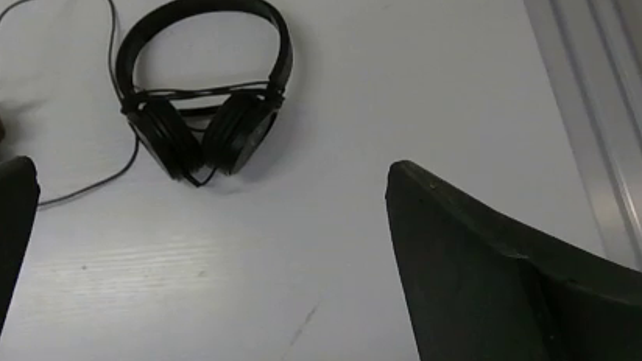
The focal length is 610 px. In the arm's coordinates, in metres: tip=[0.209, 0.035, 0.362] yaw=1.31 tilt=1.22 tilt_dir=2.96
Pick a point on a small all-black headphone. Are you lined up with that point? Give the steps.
Small all-black headphone: at (240, 123)
Spot straight below the gripper: (312, 268)
Gap right in the picture ~ -0.046 m
Gap up in the picture ~ 0.102 m
Picture right, in the arm's axes = (cos(yaw), sin(yaw)) = (cos(1.31), sin(1.31)) = (0.258, 0.966)
Picture up, in the arm's axes = (-sin(yaw), cos(yaw)) = (-0.966, 0.258)
Move = gap right * picture right + gap up * picture up = -0.046 * (0.258, 0.966) + 0.102 * (-0.966, 0.258) = (-0.110, -0.018) m
Goal = tip + move = (0.209, 0.035) + (-0.110, -0.018) = (0.099, 0.017) m
Length of the move = sqrt((-0.110)**2 + (-0.018)**2) = 0.111 m
Lined up (within 0.02 m)? 0.111 >= 0.02, so no
